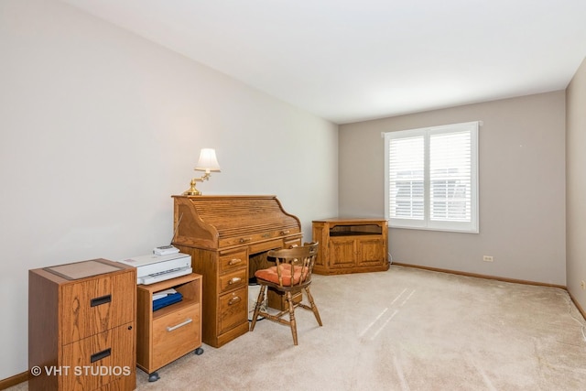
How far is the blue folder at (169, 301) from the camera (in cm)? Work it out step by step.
Edges: (152, 306), (182, 295)
Physical span ≈ 24.9 cm
Span in the image = sqrt((182 - 152)^2 + (306 - 295)^2) = 32 px
Focal length ≈ 300 px
Distance from the camera = focal length * physical span / span in the image = 300 * 24.9 / 32 = 233.4 cm
